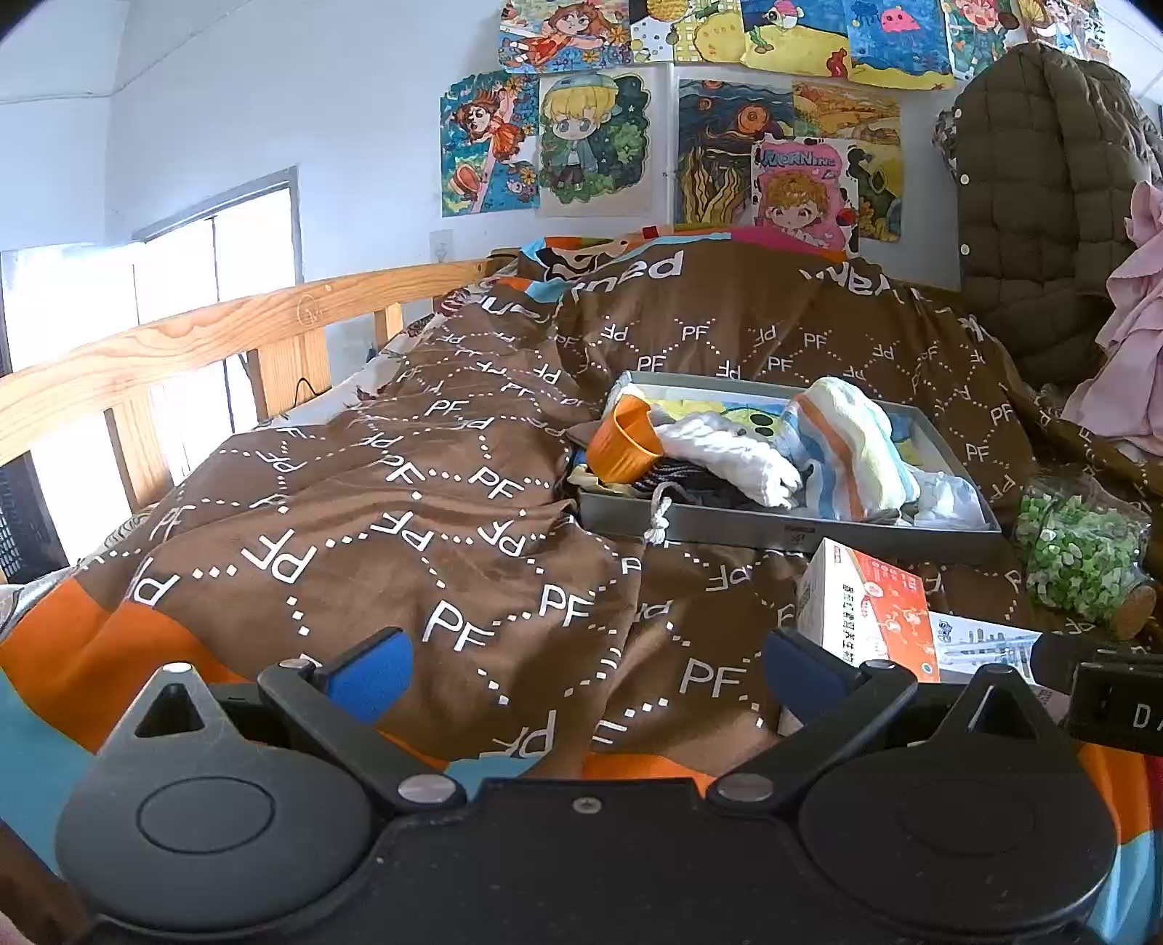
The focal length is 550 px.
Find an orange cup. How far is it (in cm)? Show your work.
Position in the image: (624, 448)
Opposite edges: (603, 421), (650, 468)
Span in pixels = √((650 − 603)² + (468 − 421)²) = 66 px
Real span ≈ 5.1 cm
Depth = focal length × real span / span in pixels = 550 × 5.1 / 66 = 42.5 cm
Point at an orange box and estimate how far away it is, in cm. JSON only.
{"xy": [858, 605], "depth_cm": 27.8}
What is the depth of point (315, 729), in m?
0.071
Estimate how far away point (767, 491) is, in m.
0.367
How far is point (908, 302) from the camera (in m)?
0.702
